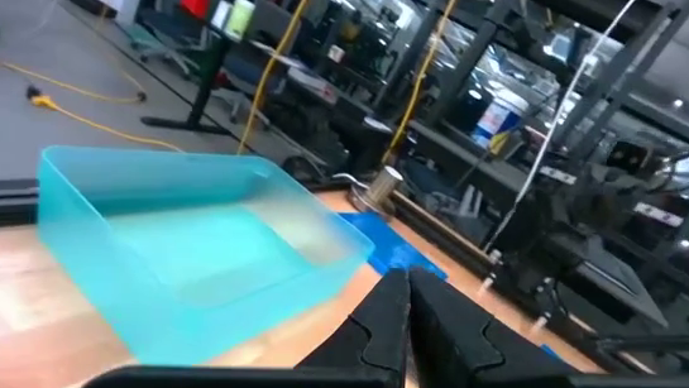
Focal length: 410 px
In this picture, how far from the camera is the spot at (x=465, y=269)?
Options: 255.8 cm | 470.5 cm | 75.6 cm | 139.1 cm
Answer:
75.6 cm
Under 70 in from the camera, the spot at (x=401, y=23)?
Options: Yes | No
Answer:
No
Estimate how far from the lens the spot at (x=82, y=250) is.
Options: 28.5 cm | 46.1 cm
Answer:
28.5 cm
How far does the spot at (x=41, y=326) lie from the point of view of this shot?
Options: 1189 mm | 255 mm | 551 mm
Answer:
255 mm
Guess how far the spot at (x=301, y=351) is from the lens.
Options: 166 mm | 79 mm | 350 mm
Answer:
350 mm
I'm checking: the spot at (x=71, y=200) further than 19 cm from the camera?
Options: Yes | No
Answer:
Yes
